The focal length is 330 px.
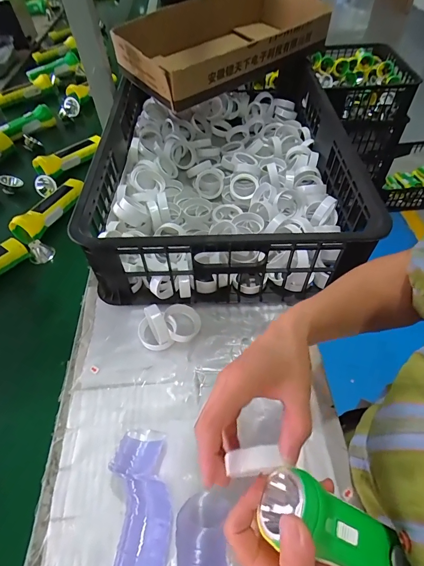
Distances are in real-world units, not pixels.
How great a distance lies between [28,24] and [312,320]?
1567mm

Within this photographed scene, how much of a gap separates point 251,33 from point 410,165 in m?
1.932

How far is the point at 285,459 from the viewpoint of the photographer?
23.4cm

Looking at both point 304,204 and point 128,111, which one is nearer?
point 304,204

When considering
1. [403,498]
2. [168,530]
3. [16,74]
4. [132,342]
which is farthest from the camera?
[16,74]

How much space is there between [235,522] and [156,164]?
57.1cm

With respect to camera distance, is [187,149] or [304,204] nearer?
[304,204]

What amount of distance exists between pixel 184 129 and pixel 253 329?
0.520 metres

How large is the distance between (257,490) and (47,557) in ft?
0.772

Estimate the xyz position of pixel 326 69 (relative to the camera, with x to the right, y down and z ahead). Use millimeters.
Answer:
(414, -771, 1180)

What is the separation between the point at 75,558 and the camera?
1.041 ft

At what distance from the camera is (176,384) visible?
420mm

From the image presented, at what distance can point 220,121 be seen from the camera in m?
0.784

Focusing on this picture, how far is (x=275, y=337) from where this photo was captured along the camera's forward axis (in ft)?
0.894

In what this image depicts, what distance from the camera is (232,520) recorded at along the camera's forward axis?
244mm

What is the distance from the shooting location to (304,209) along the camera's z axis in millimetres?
560

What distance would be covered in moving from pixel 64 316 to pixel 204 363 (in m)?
0.336

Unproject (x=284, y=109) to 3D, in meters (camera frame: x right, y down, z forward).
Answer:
(0.173, -0.411, 0.772)

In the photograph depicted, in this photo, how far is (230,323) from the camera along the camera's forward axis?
18.50 inches

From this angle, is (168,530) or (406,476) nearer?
(406,476)

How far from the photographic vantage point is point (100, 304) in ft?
1.621

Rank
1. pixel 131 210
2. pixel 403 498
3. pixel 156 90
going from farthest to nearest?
pixel 156 90, pixel 131 210, pixel 403 498

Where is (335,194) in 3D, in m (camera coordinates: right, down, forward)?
(0.214, -0.153, 0.565)
